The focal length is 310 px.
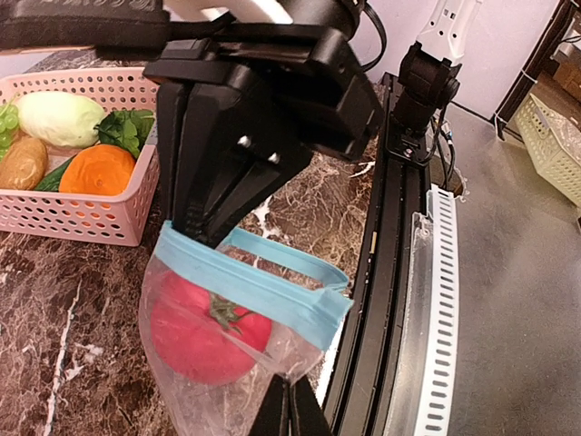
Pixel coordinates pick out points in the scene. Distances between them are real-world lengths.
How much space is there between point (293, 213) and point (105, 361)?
0.773 ft

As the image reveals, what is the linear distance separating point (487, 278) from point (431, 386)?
0.166 metres

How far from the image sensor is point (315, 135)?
0.421ft

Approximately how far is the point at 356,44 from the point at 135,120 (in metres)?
0.534

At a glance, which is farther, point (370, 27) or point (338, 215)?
point (370, 27)

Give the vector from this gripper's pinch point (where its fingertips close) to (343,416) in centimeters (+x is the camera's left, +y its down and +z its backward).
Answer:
(-4.8, 10.9, -12.7)

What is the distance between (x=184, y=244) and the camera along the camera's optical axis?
0.349ft

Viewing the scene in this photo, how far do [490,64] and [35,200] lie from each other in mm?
794

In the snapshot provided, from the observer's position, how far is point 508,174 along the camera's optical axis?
0.478m

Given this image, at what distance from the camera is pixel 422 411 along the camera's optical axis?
223 millimetres

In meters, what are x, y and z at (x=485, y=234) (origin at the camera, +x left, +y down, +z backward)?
(-0.281, 0.022, -0.369)

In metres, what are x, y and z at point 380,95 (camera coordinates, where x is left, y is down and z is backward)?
(-0.186, -0.234, -0.540)

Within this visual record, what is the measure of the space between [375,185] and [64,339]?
1.255 feet

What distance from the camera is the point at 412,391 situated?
0.773ft

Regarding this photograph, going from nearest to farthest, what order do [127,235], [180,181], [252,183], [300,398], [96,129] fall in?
[300,398] → [180,181] → [252,183] → [127,235] → [96,129]

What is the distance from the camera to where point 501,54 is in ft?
1.580

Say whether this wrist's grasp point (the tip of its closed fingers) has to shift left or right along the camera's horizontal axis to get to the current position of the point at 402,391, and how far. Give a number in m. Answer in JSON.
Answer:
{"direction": "right", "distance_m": 0.104}

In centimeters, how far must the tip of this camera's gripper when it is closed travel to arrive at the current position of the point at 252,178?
8.9

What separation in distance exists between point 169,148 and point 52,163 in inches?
11.11

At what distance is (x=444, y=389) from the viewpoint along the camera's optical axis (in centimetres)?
23.8

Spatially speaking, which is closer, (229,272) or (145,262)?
(229,272)

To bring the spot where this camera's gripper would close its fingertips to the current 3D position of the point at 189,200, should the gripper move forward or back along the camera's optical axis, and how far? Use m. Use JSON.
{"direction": "forward", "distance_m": 0.023}

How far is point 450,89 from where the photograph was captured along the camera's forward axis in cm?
36.4

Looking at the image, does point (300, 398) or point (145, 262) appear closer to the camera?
point (300, 398)

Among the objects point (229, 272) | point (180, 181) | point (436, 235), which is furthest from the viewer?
point (436, 235)

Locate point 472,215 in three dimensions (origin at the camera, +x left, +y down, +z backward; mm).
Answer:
(-269, -5, -385)

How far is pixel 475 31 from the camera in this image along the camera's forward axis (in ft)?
1.540
